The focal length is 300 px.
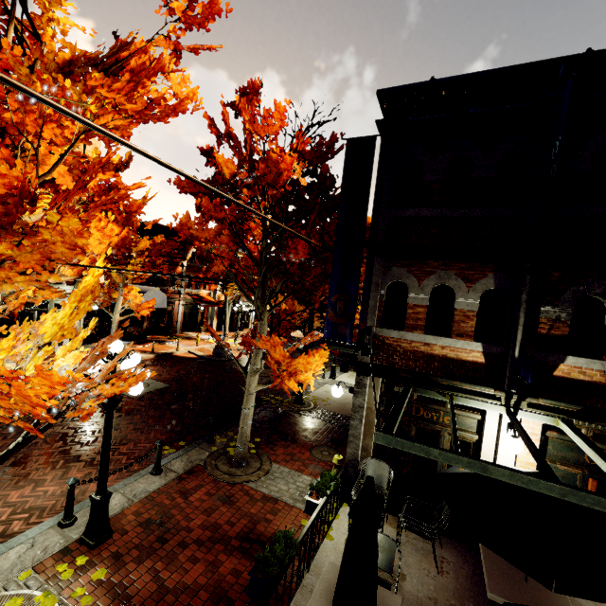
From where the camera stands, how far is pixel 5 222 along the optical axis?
123 inches

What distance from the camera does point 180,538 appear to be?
19.2 feet

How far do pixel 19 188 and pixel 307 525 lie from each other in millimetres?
6097

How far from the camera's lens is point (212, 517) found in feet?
21.2

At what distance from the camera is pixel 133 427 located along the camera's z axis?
10.1 meters

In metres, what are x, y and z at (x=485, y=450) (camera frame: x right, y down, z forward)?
(3.76, 3.04, 6.26)

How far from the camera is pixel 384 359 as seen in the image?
7.15 meters

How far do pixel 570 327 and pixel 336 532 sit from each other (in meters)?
6.29

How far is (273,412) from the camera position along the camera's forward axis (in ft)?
40.7

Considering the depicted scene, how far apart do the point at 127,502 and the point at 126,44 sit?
8.47 meters

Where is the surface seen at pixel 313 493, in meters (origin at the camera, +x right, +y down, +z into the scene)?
(0.22, 3.85, 6.12)

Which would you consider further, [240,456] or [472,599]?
[240,456]

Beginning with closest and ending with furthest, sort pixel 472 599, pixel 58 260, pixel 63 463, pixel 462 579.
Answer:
pixel 58 260 < pixel 472 599 < pixel 462 579 < pixel 63 463

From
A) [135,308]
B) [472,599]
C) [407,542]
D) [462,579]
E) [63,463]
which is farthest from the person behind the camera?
[135,308]

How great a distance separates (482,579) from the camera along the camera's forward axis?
5.66 m

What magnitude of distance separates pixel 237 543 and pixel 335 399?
952 centimetres

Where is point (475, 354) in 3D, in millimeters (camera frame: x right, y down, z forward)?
(3634, 1085, 6371)

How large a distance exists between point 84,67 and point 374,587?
308 inches

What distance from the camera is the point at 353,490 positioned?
6.40 m

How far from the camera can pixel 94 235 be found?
4.77m

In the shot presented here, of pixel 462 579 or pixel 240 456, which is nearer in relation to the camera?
pixel 462 579

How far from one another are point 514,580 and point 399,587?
184cm

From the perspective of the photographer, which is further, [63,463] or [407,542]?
[63,463]
